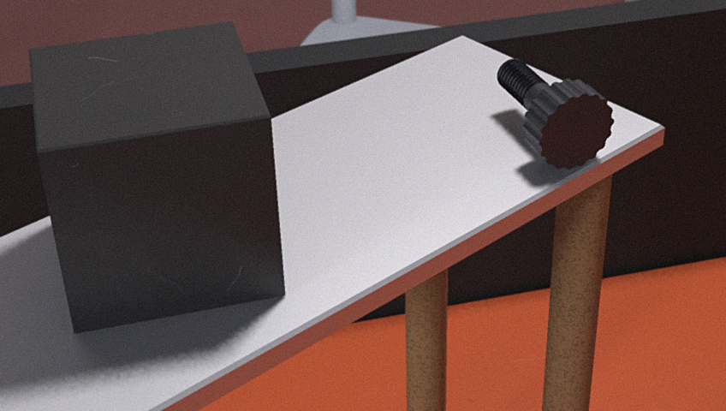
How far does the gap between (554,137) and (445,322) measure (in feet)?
0.450

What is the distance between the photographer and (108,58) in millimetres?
304

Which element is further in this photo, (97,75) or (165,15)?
(165,15)

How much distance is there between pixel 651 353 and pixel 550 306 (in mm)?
210

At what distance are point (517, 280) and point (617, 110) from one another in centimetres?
25.9

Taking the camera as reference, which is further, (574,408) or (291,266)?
(574,408)

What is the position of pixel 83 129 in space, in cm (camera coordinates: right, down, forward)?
(-6.2, -1.7, 27.5)

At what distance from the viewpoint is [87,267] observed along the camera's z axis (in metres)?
0.288

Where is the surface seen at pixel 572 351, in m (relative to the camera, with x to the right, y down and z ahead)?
(0.067, 0.047, 0.398)

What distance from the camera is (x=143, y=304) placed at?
298mm

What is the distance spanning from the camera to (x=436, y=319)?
45.8cm

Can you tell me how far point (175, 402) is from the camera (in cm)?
27.8

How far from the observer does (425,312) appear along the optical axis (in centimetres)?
45.5

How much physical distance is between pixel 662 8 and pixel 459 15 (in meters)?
1.953

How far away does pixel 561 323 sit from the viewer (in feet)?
1.290

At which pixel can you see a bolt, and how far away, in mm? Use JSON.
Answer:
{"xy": [558, 115], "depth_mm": 340}

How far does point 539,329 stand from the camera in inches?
23.84

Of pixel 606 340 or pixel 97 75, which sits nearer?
pixel 97 75
